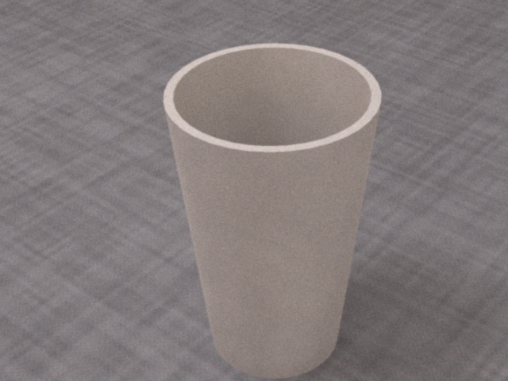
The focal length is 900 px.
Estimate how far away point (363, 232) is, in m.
0.383
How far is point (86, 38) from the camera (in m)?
0.542
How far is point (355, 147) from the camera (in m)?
0.262
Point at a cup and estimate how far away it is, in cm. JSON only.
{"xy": [273, 196], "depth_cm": 26.1}
